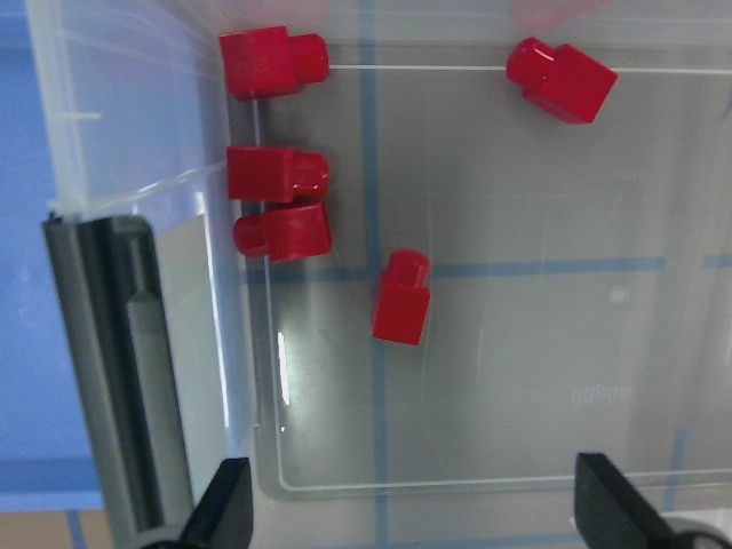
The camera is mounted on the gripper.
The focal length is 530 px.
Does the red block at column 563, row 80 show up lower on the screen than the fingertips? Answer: no
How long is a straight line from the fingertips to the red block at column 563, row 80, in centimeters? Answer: approx 24.1 cm
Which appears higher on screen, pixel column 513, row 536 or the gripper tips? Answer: the gripper tips
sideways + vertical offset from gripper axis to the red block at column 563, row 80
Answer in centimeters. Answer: 9.7 cm to the right, then 15.2 cm up
